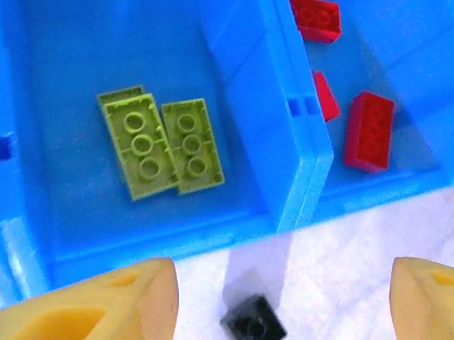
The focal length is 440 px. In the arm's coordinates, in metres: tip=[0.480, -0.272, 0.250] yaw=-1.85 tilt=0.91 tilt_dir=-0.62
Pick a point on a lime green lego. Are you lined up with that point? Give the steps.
Lime green lego: pixel (191, 138)
Where the gripper would land if lowered vertically: (145, 290)
Offset right in the picture ≈ 0.018 m
Offset up in the picture ≈ 0.101 m
Picture right, in the arm's axes = (cos(yaw), sin(yaw)) = (cos(-1.85), sin(-1.85)) = (-0.276, -0.961)
Picture up, in the arm's axes = (-sin(yaw), cos(yaw)) = (0.961, -0.276)
Move = offset right * picture right + offset up * picture up = 0.018 * (-0.276, -0.961) + 0.101 * (0.961, -0.276) = (0.092, -0.045) m
Target = tip + move = (0.480, -0.272) + (0.092, -0.045) = (0.572, -0.317) m
Distance to move = sqrt(0.092^2 + (-0.045)^2) = 0.102 m
Lined up (within 0.02 m)? 0.102 >= 0.02, so no
